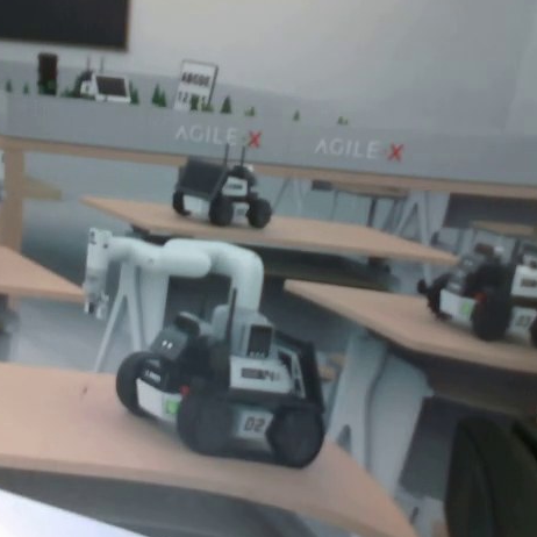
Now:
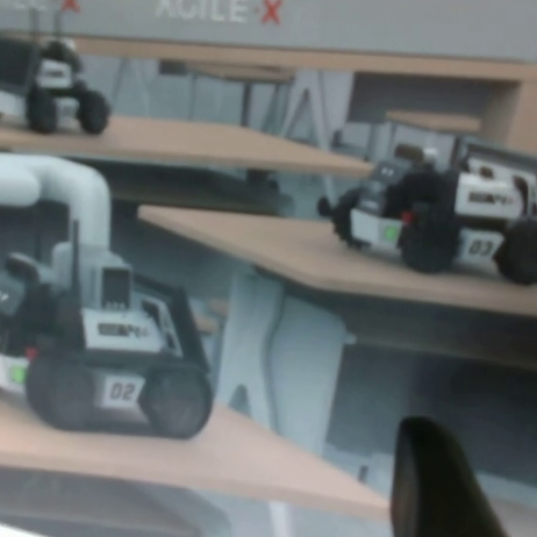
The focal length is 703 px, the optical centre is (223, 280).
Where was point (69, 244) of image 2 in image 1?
[227, 306]
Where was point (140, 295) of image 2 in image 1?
[277, 347]
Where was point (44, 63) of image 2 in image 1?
[229, 179]
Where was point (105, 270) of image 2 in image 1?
[252, 327]
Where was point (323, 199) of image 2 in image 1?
[422, 281]
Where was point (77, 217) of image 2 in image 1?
[236, 287]
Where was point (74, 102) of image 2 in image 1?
[247, 206]
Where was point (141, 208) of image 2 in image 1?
[286, 282]
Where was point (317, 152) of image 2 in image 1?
[420, 247]
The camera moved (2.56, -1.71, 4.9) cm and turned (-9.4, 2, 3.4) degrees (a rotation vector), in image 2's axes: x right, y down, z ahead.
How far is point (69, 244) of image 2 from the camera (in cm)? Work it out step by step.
Match in image 1: (227, 306)
Lens distortion: small
Corrected for the turn = (227, 306) rotated by (9.4, -2, -3.4) degrees = (200, 191)
Shift in x = 200 - 69 = 131 px
Pixels from centre = 200 - 223 = -23 px
Depth = (focal length * move right - pixels from centre * move ahead) / shift = (703 * 2.56 - (-23) * 4.9) / 131 = (1799.68 - (-112.7)) / 131 = 1912.38 / 131 = 14.6 cm
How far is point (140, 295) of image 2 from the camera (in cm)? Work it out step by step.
Match in image 1: (277, 347)
Lens distortion: small
Corrected for the turn = (277, 347) rotated by (9.4, -2, -3.4) degrees = (253, 229)
Shift in x = 253 - 140 = 113 px
Pixels from centre = 253 - 223 = 30 px
Depth = (focal length * move right - pixels from centre * move ahead) / shift = (703 * 2.56 - 30 * 4.9) / 113 = (1799.68 - 147) / 113 = 1652.68 / 113 = 14.6 cm
